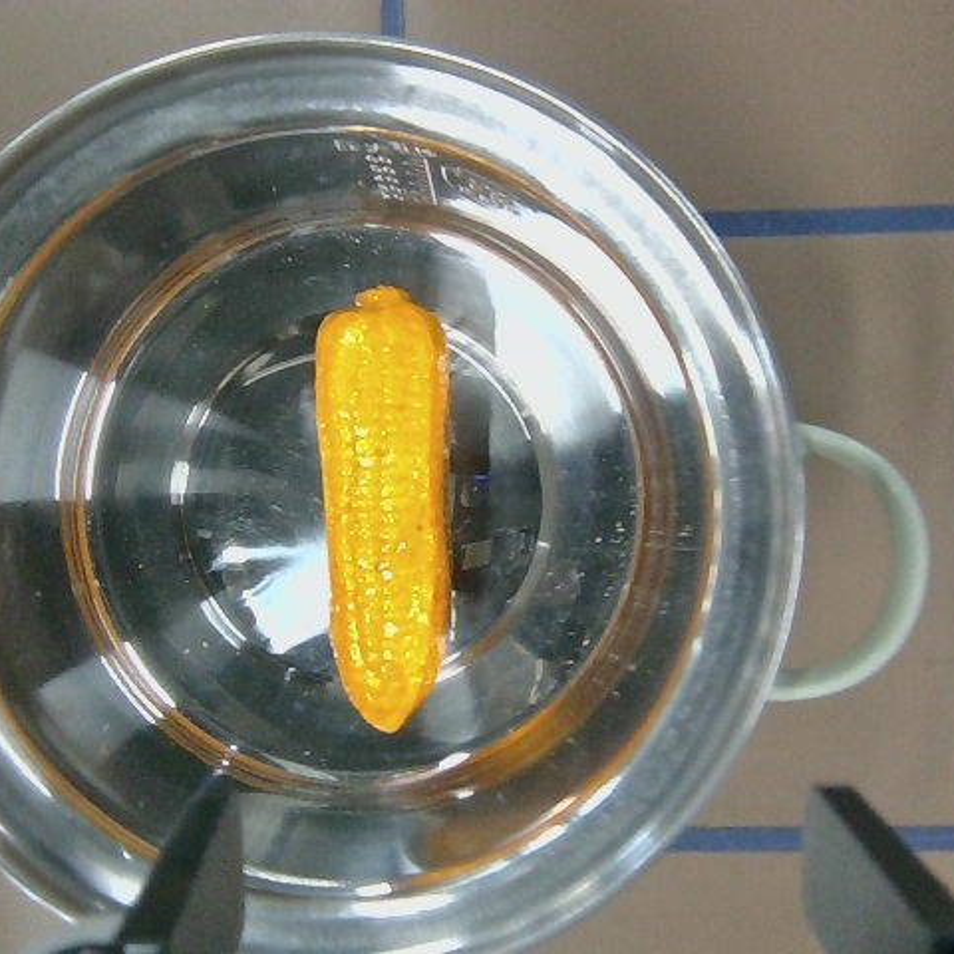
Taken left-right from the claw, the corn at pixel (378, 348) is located 3.3cm left.
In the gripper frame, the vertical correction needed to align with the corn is 8.6cm up.
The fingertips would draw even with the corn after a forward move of 12.2cm.
